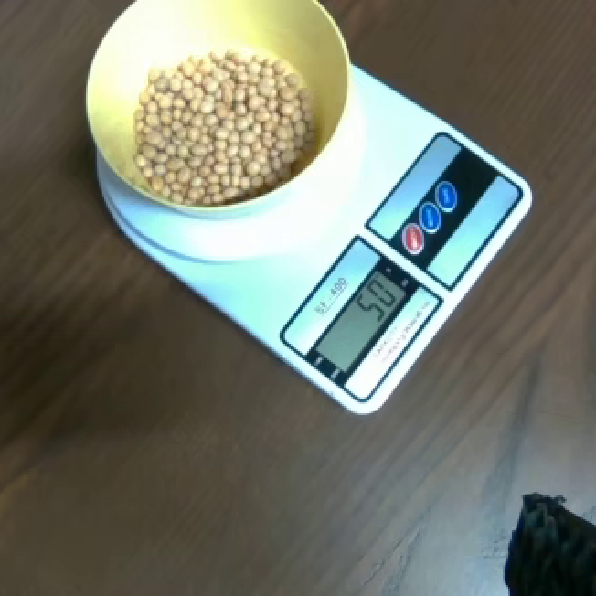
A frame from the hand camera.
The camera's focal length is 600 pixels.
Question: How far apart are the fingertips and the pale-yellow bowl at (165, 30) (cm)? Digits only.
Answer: 26.8

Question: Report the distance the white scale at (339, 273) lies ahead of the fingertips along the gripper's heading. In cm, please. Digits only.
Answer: 21.4

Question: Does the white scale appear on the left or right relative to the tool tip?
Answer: right

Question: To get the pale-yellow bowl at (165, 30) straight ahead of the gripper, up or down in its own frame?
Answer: up

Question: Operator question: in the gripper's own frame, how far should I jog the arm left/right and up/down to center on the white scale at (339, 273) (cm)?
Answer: 5.3 to the right / 3.6 down

